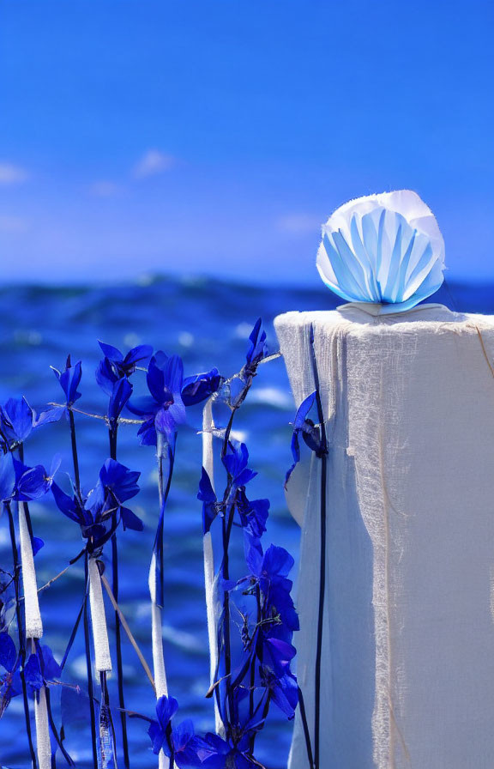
The estimated depth of the white ribbon strip @ (210, 555) from the camera is 67.7 cm.
From the viewpoint of this photo, the blue larkspur flower @ (102, 504) is 64.5 cm away.
Looking through the camera, the blue flower @ (305, 432) is about 71.4 cm away.
